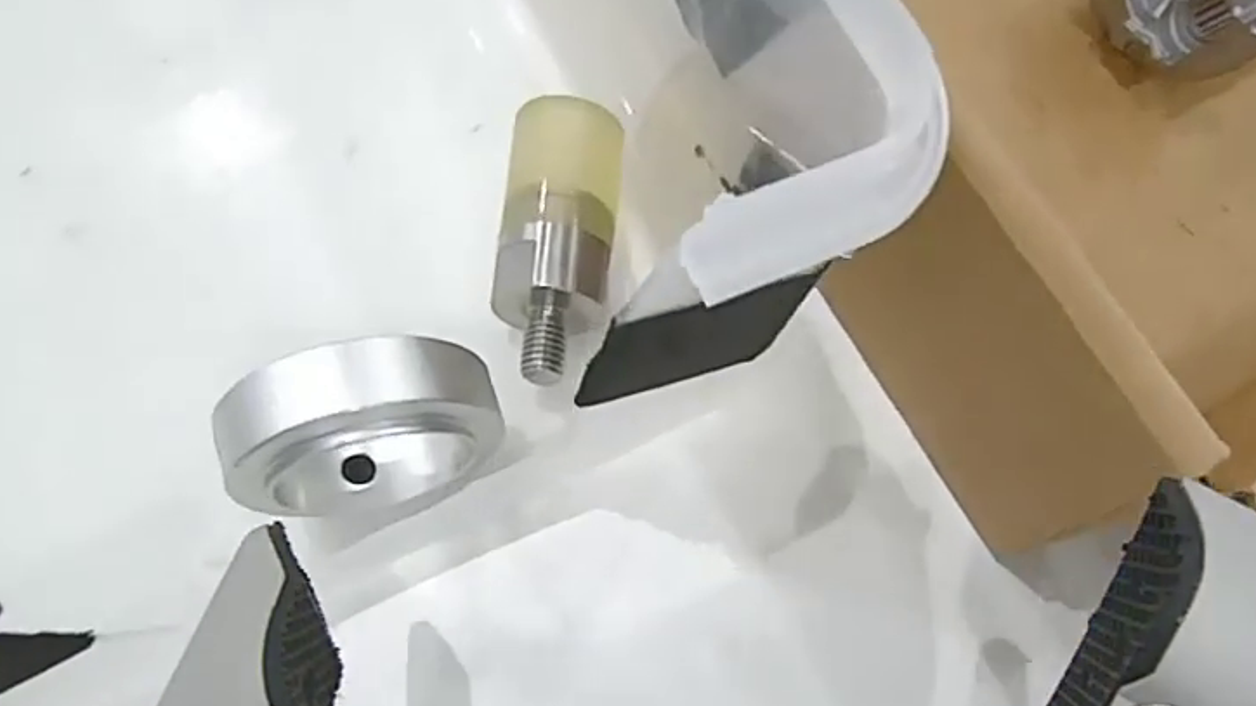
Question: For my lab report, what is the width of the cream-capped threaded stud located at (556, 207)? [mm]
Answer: 24

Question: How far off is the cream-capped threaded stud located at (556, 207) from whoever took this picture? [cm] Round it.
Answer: 17

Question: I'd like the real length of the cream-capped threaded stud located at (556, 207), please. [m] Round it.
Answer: 0.06

